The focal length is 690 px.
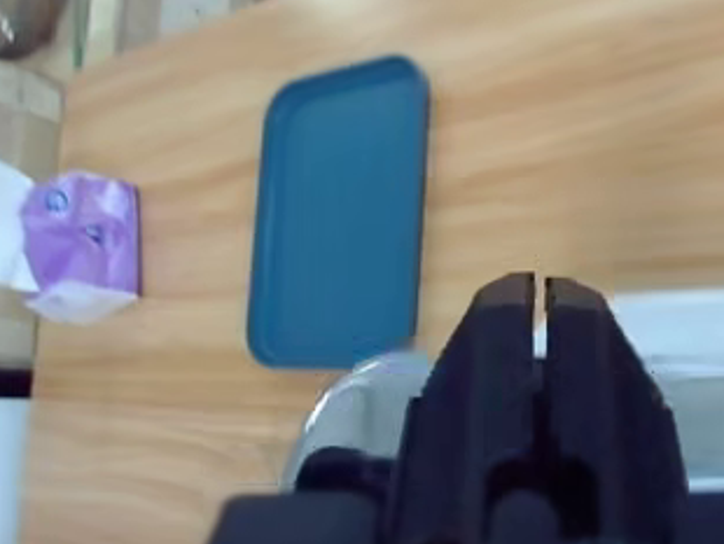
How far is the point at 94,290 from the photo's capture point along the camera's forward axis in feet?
2.319

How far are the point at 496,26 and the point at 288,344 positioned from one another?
0.283m

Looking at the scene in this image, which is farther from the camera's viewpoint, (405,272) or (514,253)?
(405,272)

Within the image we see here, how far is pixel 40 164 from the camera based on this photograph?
1.165 m

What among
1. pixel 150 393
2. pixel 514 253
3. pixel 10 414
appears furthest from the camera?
pixel 10 414

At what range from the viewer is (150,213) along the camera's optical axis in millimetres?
726

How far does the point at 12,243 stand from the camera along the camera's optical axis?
727 millimetres

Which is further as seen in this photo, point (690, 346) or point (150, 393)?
point (150, 393)

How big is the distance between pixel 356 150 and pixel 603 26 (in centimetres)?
20.8

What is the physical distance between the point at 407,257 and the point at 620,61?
0.193 m

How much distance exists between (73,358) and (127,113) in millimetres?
252

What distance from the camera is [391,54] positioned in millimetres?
531

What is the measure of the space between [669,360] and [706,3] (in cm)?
31.4

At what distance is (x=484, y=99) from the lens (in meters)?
0.483

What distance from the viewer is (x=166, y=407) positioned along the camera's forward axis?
2.163ft

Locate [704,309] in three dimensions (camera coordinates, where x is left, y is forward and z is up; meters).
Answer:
(-0.087, 0.164, -0.009)

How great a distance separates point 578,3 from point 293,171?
26.3 centimetres

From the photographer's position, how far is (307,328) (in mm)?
557

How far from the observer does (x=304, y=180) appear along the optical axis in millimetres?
589

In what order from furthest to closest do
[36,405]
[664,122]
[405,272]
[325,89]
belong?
[36,405], [325,89], [405,272], [664,122]

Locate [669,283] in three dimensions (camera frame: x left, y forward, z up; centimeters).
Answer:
(-17.2, 37.0, -0.5)

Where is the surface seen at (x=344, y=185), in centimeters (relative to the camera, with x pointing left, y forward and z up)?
(1.2, 55.7, 6.6)
